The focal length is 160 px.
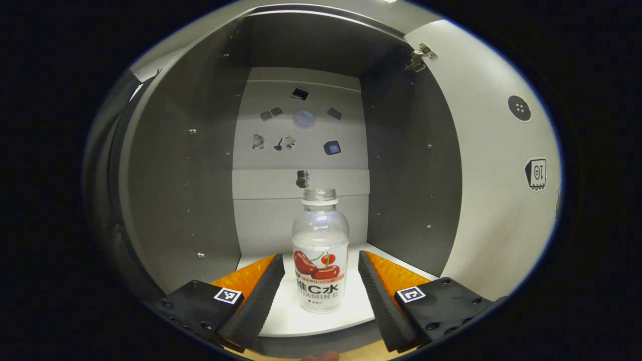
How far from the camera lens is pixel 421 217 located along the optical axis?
25.0cm

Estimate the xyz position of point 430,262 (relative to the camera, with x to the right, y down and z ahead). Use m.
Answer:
(0.201, 0.165, 0.204)

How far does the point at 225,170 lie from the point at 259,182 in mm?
89

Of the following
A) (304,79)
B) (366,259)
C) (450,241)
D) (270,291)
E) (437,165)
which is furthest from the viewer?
(304,79)

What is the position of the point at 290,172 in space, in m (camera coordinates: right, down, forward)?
(-0.071, -0.028, 0.374)

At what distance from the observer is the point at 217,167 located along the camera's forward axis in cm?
24.1

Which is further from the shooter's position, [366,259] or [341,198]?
[341,198]

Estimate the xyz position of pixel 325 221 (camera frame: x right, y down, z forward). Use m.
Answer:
(0.005, 0.043, 0.152)

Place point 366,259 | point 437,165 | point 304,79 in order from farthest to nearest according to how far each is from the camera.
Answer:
point 304,79 → point 437,165 → point 366,259

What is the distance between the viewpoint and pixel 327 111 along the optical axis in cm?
40.7

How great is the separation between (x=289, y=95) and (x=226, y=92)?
0.656ft

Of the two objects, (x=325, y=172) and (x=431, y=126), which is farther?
(x=325, y=172)

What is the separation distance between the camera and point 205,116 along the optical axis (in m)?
0.166

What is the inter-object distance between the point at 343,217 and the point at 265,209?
24.6cm

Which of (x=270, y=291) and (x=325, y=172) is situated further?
(x=325, y=172)

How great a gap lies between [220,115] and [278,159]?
0.181m

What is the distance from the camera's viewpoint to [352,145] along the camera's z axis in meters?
0.423

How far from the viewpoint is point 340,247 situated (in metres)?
0.147

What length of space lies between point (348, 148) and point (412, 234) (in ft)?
0.952

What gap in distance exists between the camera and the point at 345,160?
41.6 cm

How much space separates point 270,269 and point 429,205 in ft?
0.876

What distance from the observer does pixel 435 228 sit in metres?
0.214

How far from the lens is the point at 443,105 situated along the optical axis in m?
0.175
